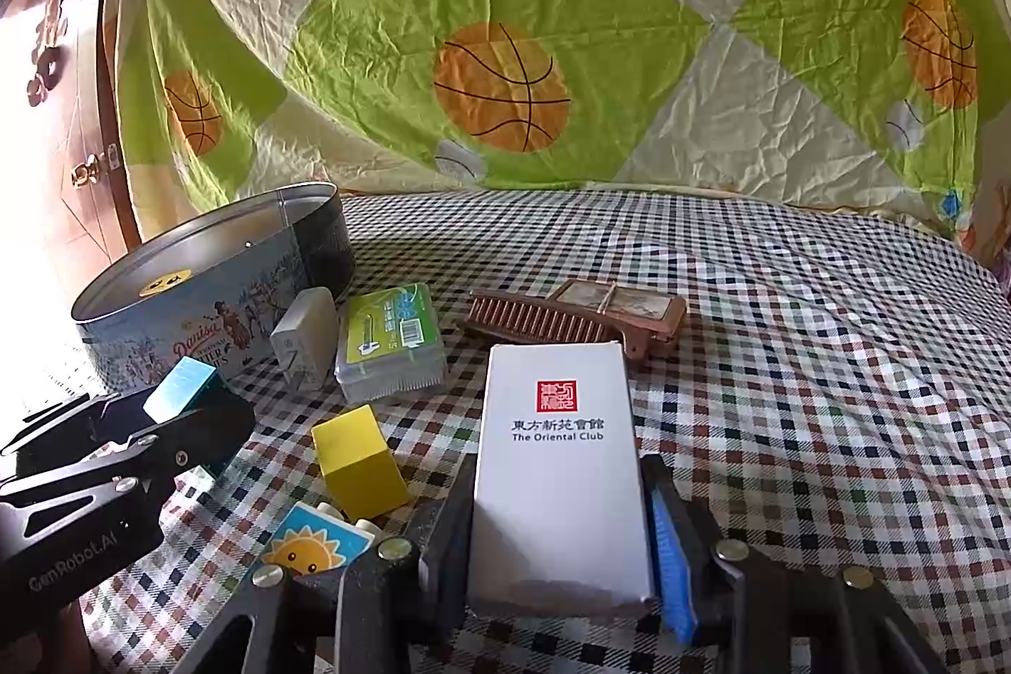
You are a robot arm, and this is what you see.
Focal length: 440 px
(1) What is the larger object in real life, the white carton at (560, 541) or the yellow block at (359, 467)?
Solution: white carton
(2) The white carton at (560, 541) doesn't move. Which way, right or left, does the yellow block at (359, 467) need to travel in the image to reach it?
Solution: right
